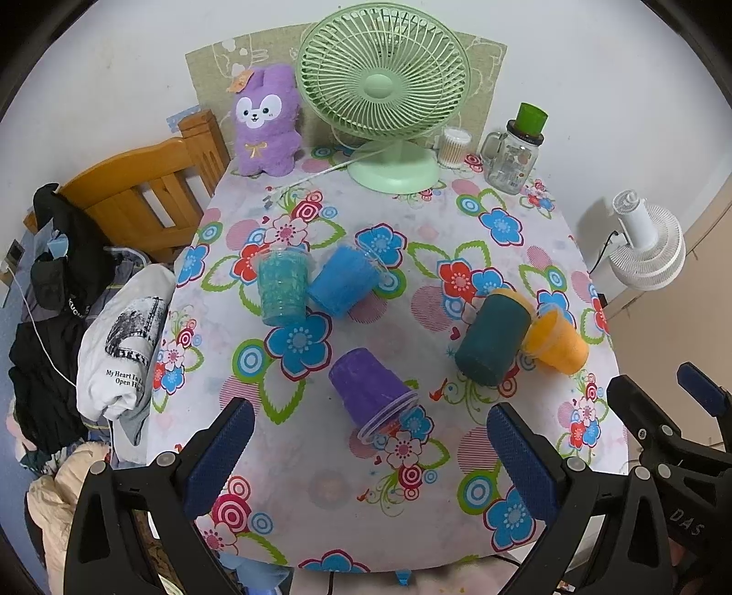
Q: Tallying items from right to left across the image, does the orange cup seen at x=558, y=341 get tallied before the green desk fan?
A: yes
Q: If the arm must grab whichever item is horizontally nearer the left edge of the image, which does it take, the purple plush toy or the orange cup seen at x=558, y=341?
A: the purple plush toy
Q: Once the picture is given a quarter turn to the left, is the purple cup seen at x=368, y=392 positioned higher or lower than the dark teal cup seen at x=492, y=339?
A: lower
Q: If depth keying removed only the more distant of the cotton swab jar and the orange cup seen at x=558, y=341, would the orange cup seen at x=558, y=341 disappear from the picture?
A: no
